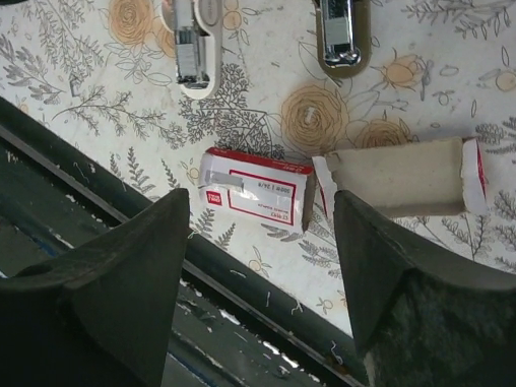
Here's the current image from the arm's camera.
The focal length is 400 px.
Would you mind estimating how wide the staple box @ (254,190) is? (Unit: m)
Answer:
About 0.037 m.
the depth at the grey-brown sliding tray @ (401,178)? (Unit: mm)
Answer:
About 213 mm.
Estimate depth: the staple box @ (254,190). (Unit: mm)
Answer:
About 230 mm.
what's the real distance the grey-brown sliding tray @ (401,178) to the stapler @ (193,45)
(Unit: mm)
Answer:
About 140 mm.
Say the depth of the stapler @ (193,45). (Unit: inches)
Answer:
About 9.2 in.
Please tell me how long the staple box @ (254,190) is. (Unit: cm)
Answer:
About 7.0 cm.
